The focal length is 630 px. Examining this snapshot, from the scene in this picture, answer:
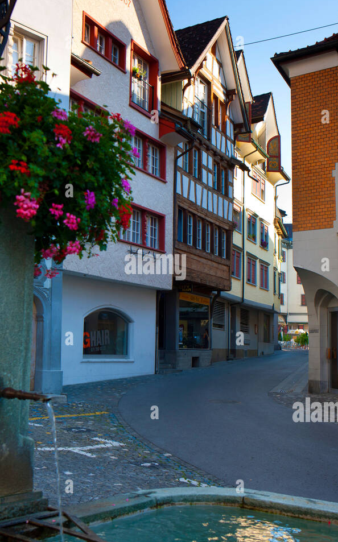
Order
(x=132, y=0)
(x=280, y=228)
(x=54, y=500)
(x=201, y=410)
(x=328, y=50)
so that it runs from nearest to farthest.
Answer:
(x=54, y=500) < (x=201, y=410) < (x=328, y=50) < (x=132, y=0) < (x=280, y=228)

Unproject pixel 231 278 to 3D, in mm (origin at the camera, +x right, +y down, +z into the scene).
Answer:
(3398, 407, 34306)

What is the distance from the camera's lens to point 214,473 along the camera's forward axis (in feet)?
25.9

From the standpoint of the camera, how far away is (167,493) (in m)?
5.01

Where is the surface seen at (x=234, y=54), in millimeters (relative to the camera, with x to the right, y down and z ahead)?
(3167, -10549, 31253)

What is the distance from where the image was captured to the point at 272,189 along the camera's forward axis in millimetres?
44788

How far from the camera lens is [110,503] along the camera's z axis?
464 cm

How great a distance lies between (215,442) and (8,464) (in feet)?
21.0

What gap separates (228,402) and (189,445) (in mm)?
5594

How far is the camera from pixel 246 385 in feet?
64.9

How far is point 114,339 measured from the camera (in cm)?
2201

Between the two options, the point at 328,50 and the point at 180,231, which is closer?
the point at 328,50

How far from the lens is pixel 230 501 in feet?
16.4

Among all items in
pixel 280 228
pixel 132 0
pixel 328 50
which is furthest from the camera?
pixel 280 228

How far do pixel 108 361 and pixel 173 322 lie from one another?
5.51 meters

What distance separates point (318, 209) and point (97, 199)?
49.0 ft

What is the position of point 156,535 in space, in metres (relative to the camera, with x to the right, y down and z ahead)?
(-0.09, 1.82, 4.29)

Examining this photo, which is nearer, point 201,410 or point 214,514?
point 214,514

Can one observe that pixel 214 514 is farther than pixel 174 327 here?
No

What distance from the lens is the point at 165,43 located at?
2387cm

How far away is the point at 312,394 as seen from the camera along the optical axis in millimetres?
17814

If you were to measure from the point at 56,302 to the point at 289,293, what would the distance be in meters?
63.0

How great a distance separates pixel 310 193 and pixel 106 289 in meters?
7.37
